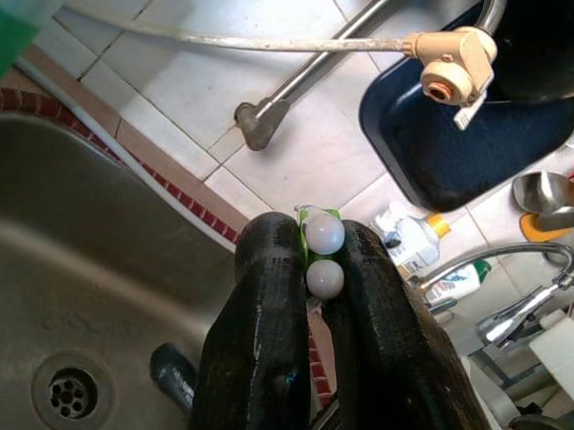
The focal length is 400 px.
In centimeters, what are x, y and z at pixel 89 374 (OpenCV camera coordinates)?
(-20.7, 16.7, 41.2)

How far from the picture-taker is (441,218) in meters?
0.644

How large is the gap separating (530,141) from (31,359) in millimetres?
668

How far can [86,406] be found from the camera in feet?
1.277

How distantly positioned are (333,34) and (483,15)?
7.73 inches

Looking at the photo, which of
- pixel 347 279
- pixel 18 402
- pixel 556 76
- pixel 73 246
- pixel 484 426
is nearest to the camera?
pixel 484 426

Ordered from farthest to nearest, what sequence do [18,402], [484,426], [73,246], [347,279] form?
1. [73,246]
2. [18,402]
3. [347,279]
4. [484,426]

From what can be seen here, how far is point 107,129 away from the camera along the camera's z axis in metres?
0.421

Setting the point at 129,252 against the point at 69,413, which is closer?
the point at 69,413

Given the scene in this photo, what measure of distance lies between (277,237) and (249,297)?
0.65 inches

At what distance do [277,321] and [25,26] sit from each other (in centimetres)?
27.9

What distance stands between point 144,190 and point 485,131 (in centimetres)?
45.0

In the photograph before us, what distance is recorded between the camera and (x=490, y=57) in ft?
0.982

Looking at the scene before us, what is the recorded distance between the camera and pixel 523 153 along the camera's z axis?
0.578m

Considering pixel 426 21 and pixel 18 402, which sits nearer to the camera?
pixel 18 402

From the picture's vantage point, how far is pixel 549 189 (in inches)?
25.08

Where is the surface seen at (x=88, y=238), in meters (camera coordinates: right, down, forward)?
(-0.228, 0.027, 0.451)

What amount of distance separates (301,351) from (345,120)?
520mm

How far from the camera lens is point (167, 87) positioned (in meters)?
0.465

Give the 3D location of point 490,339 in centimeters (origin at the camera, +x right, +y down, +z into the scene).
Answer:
(30.2, 18.6, 59.1)

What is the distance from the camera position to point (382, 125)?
1.743 ft

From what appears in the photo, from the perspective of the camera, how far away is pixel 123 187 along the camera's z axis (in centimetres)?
42.4

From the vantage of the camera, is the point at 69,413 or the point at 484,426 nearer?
the point at 484,426
